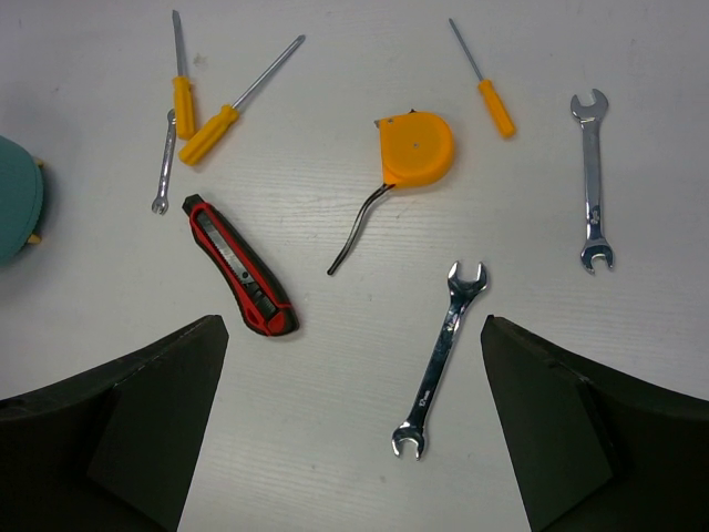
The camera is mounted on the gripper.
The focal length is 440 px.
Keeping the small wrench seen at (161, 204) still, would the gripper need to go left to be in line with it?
yep

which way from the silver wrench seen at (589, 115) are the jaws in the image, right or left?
left

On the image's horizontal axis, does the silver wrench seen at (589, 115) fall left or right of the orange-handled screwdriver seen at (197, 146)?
right

